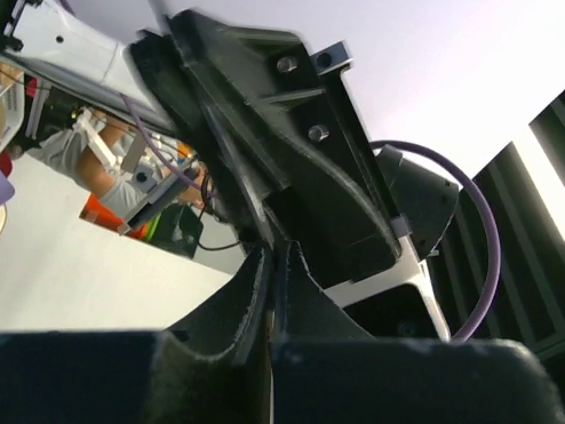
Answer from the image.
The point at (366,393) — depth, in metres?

0.031

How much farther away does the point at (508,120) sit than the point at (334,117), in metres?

0.650

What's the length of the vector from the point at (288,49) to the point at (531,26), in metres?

0.704

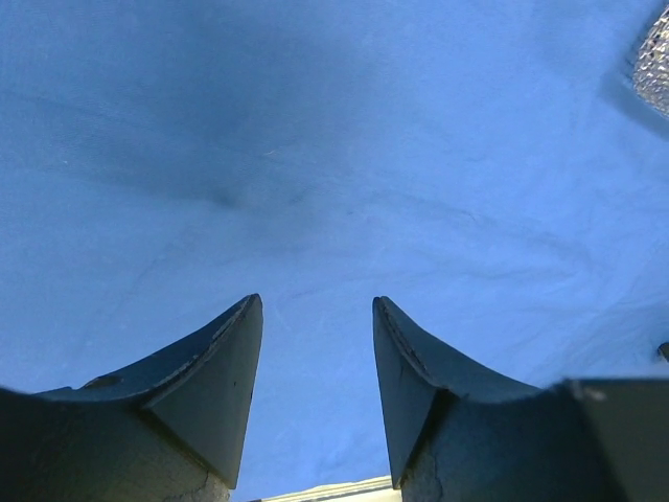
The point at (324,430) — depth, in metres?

0.363

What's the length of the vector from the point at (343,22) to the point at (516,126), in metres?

0.108

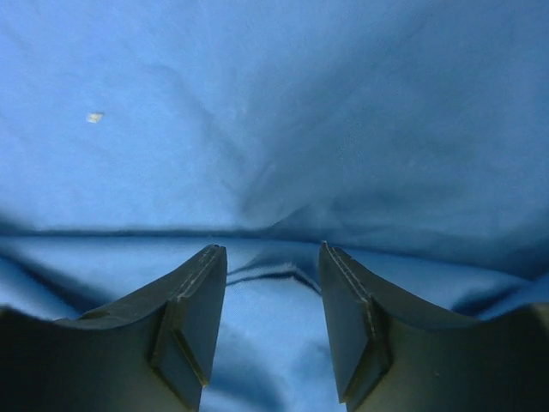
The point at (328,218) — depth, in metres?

0.161

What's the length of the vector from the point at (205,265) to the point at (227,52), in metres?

0.086

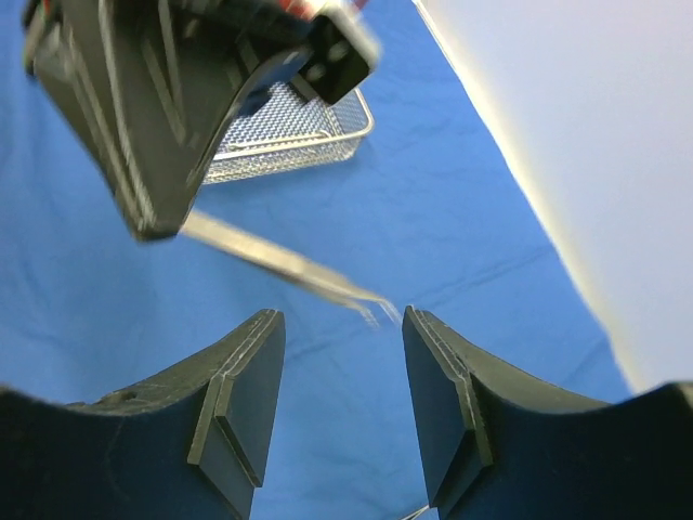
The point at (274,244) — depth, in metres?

0.505

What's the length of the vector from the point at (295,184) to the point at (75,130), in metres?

0.413

